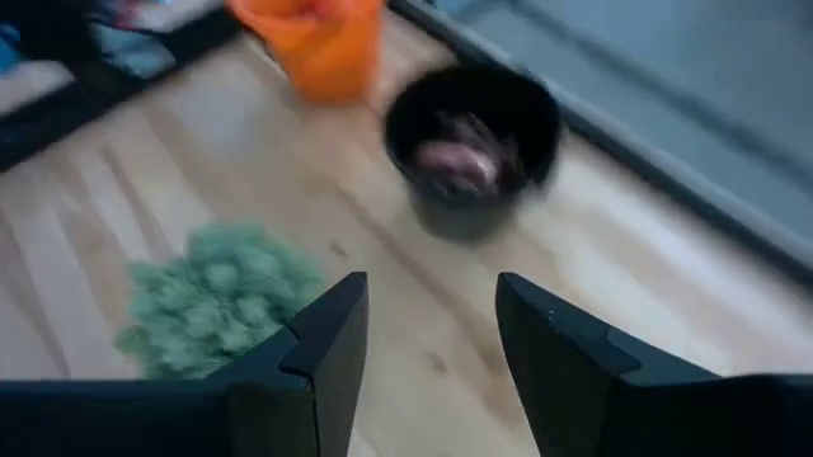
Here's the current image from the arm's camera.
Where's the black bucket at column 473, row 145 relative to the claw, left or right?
Right
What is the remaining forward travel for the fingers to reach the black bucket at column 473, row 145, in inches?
~11.2 in
